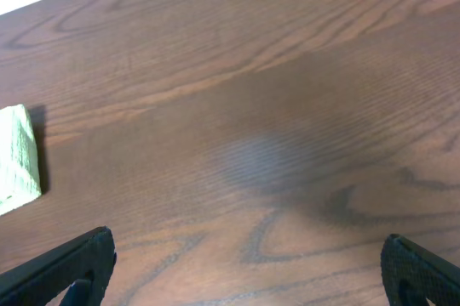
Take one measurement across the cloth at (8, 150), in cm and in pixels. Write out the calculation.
Actual span ≈ 13.6 cm
Edge pixels: (8, 107), (8, 211)
Span in pixels = 211 − 107 = 104 px
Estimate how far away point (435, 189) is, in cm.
26.6
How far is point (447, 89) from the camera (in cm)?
30.7
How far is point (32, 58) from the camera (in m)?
0.454
